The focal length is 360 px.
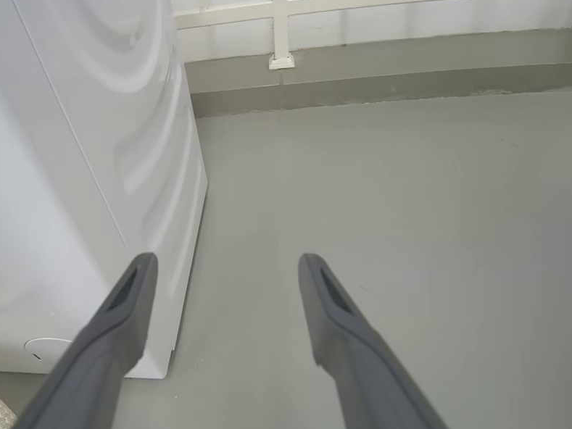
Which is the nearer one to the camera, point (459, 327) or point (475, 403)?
point (475, 403)

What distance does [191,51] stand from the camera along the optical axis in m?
0.928

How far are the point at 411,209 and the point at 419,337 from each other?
23.8cm

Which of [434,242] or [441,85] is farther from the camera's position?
[441,85]

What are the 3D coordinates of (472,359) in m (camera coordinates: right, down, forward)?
(0.213, 0.169, 0.460)

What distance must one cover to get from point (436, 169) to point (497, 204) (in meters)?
0.119

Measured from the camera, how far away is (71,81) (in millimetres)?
227

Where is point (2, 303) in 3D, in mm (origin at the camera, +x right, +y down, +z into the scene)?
(-267, 86, 293)

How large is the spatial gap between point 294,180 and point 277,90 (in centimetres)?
29.1

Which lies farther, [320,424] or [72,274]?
[320,424]

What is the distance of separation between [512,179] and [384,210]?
237mm

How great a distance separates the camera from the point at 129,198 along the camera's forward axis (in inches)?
12.70

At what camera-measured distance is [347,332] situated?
80mm

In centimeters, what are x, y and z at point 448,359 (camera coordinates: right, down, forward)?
(18.6, 17.0, 46.0)

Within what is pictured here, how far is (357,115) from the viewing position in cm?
89.0

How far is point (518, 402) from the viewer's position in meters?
0.425

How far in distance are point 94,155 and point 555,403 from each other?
524 mm

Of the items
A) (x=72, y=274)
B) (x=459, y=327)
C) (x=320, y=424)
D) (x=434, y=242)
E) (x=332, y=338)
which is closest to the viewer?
(x=332, y=338)

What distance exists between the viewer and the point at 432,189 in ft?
2.249

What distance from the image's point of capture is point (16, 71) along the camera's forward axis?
6.84 inches

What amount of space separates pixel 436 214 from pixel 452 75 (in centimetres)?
43.0

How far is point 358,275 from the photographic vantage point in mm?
552

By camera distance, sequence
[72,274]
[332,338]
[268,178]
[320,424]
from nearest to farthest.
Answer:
1. [332,338]
2. [72,274]
3. [320,424]
4. [268,178]
